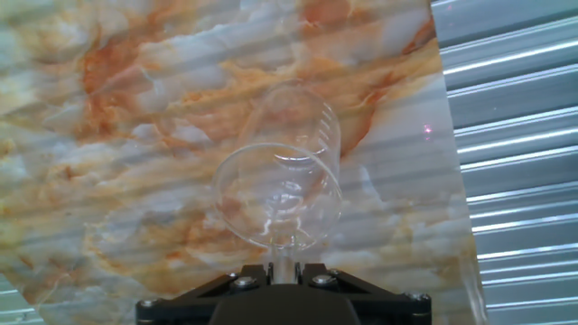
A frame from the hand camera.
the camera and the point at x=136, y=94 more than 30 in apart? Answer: nope
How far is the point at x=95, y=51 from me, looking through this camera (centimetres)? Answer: about 37.8 cm
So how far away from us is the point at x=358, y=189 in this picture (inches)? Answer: about 16.5 in
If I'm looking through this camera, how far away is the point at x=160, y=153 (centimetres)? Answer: about 42.7 cm
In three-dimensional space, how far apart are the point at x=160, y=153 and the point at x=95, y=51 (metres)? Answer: about 0.114 m
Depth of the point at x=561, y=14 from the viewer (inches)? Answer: about 12.4 in
